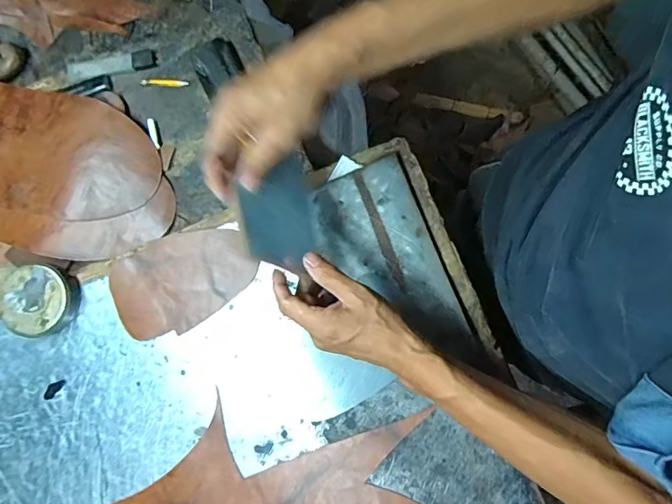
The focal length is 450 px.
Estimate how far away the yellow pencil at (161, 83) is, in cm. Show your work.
Edges: (141, 81), (189, 84)
Physical span across the view ≈ 6.0 cm
Span in pixels = √((189 − 141)² + (84 − 81)²) = 48 px
Distance = focal length × physical span / span in pixels = 450 × 6.0 / 48 = 56.2 cm
